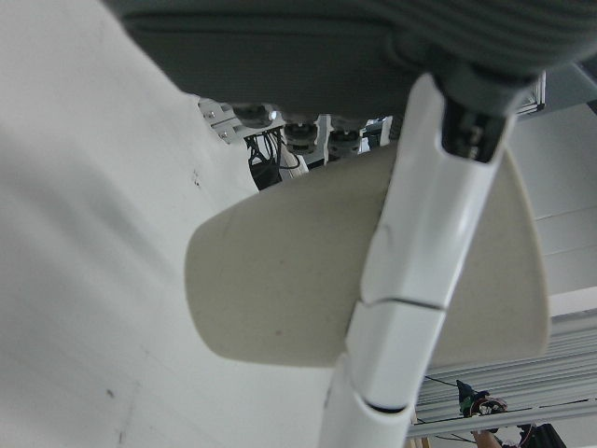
**Find the distance between the spot at (247, 50) and the cup @ (270, 289).
Options: 2.2 centimetres | 6.2 centimetres | 1.3 centimetres | 3.7 centimetres**
6.2 centimetres

**What's the distance from my viewpoint to the cup @ (270, 289)?
Options: 11.7 centimetres | 23.6 centimetres | 47.6 centimetres | 5.8 centimetres**
11.7 centimetres

**How far is the spot at (517, 325) from me, looking through this camera?
Options: 5.0 centimetres | 2.4 centimetres | 10.2 centimetres**
10.2 centimetres

**In this picture, how far from the camera is the spot at (300, 405)?
Options: 60.6 centimetres | 35.5 centimetres**
60.6 centimetres

**Please tell me the depth of the spot at (340, 421) as seen from the camera.
Options: 9.2 centimetres | 4.9 centimetres**
9.2 centimetres

